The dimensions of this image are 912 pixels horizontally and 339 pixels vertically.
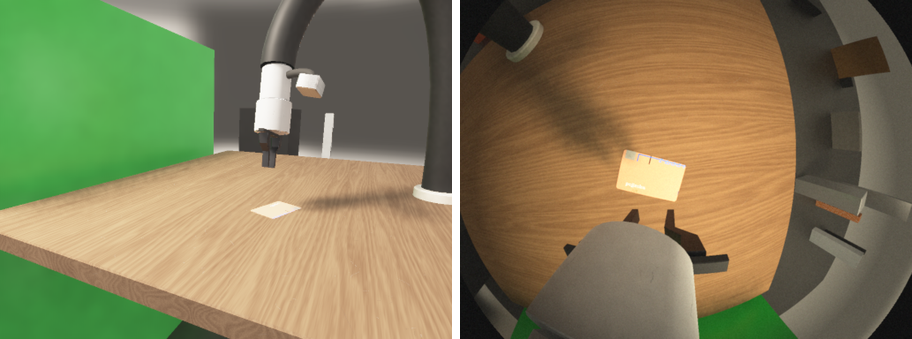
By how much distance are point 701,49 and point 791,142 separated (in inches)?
9.28

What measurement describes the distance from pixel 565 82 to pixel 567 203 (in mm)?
179

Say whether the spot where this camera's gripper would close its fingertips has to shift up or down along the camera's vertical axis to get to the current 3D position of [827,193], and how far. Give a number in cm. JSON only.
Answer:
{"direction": "down", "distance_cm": 15.8}

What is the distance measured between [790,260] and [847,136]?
1.808m

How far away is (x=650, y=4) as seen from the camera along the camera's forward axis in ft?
0.494

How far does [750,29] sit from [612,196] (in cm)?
39.0

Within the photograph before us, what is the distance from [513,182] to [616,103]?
0.780ft

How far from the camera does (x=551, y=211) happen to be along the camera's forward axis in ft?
0.569

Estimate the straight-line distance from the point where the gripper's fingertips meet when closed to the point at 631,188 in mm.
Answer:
81

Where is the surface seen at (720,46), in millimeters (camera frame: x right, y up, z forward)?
(57, 201, 193)

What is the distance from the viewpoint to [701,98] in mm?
201

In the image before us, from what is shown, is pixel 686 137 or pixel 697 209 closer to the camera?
pixel 686 137

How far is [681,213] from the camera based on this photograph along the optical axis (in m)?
0.222

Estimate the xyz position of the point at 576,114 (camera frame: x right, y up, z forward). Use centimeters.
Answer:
(-15.0, 7.6, 16.5)

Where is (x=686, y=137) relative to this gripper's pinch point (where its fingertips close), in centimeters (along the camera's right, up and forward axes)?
(3.1, 8.5, 7.3)

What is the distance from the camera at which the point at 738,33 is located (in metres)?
0.194

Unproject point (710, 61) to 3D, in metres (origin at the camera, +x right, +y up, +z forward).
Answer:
(0.038, 0.164, 0.194)

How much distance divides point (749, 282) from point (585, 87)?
1.721ft

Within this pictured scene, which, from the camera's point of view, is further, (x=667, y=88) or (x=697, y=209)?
(x=697, y=209)

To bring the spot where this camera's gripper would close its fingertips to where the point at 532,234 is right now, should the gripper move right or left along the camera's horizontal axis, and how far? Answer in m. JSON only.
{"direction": "left", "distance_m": 0.253}

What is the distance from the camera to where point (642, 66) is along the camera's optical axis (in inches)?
6.88

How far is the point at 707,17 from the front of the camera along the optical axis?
17.7 centimetres

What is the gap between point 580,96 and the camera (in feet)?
0.529

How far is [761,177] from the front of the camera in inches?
9.70

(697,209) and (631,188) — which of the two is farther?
(697,209)
